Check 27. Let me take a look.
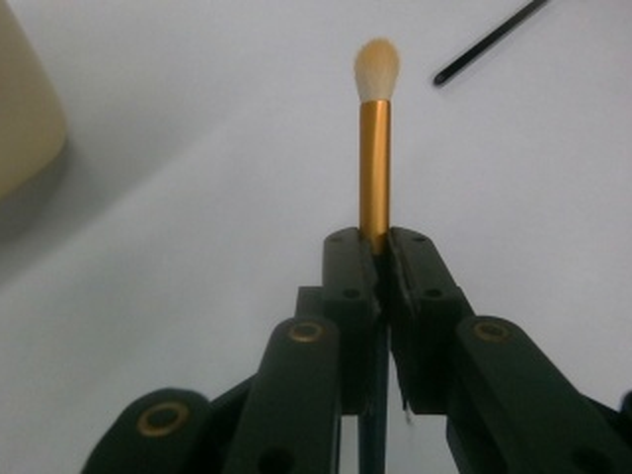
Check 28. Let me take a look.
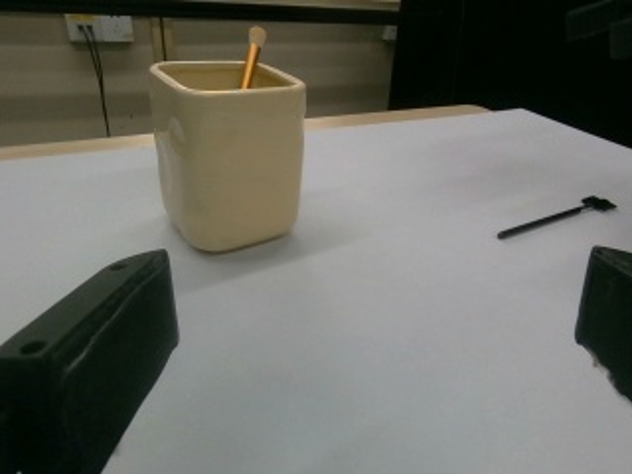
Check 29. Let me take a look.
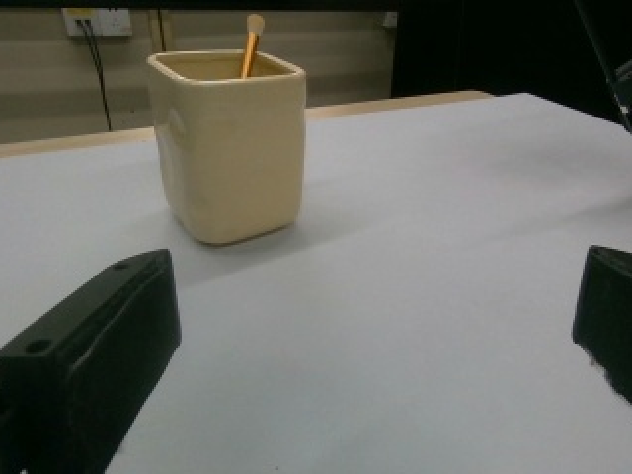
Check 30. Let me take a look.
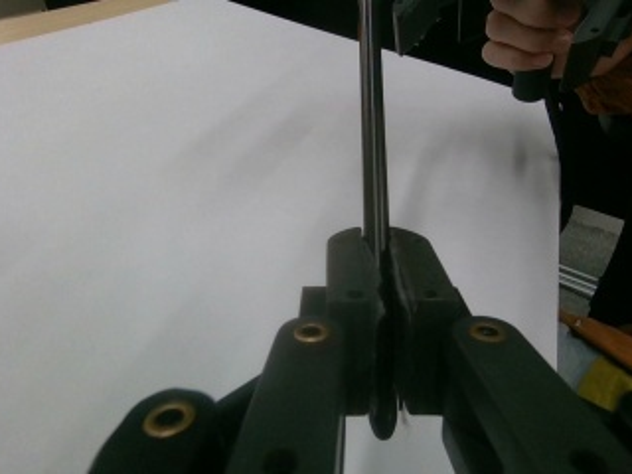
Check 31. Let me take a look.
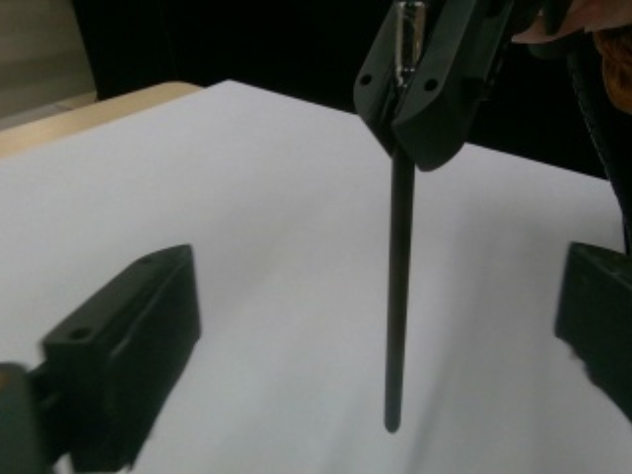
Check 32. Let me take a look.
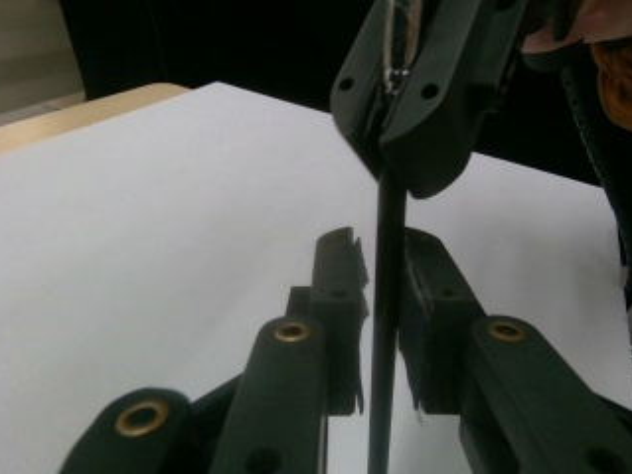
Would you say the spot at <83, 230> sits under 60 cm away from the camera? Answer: Yes
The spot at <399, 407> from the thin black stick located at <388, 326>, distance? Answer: I'd say 14.0 cm.
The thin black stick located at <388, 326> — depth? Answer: That's 8.9 cm.
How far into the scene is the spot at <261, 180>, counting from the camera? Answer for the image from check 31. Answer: The spot at <261, 180> sits about 38.1 cm away.
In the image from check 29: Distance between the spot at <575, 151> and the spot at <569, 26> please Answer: Close to 84.1 cm.
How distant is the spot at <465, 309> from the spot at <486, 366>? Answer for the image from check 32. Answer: Straight line: 1.3 cm.
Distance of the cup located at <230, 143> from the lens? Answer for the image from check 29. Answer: 25.2 cm from the camera.
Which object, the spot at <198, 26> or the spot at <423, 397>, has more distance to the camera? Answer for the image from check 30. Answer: That's the spot at <198, 26>.
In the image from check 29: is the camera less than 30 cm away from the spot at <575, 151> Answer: No
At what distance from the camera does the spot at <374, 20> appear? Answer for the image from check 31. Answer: The camera is 94.7 cm from the spot at <374, 20>.
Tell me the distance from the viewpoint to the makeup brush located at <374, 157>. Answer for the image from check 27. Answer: Depth: 8.9 cm.
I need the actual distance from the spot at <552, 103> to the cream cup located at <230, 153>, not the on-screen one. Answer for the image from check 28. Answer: Around 122.3 cm, point to point.
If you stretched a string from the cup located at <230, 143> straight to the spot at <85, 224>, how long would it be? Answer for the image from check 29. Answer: roughly 13.7 cm
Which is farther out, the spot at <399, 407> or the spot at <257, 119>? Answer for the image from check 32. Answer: The spot at <257, 119> is the farther one.
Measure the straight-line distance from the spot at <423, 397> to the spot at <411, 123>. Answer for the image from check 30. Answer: It's about 35.7 cm.
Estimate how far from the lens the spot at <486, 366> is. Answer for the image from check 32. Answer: It's roughly 6.2 cm from the lens.
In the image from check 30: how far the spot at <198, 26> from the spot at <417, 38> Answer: I'd say 35.3 cm.
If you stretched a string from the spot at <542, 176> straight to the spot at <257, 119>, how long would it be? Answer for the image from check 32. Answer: Roughly 31.7 cm.
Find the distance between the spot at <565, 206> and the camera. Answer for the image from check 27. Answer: It's 21.0 cm away.
